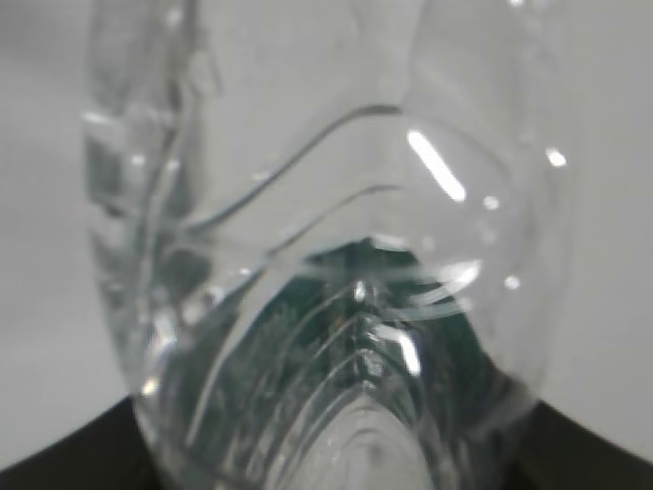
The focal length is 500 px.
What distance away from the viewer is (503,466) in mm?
64

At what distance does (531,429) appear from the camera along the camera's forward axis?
7.2cm

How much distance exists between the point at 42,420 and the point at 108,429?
20.9 centimetres

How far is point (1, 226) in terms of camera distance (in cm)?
19.3

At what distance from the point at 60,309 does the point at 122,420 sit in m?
0.181

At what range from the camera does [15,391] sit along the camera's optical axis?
22.2 centimetres

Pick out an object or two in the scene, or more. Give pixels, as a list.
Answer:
- bottle [327,255]

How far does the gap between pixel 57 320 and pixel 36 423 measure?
0.174 feet

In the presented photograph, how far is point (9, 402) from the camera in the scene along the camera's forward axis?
221 millimetres

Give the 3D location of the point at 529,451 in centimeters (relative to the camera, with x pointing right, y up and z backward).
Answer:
(2.6, -2.9, -6.5)

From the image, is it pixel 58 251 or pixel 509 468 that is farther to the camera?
pixel 58 251

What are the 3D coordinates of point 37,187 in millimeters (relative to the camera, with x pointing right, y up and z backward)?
(-116, 16, -202)

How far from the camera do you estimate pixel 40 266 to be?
214mm

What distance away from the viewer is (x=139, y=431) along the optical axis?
72 mm

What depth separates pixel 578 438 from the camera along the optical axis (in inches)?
2.75

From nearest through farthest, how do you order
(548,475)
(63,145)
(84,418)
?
(548,475)
(63,145)
(84,418)

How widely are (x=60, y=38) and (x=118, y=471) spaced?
18.1 centimetres

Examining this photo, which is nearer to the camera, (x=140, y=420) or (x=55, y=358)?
(x=140, y=420)
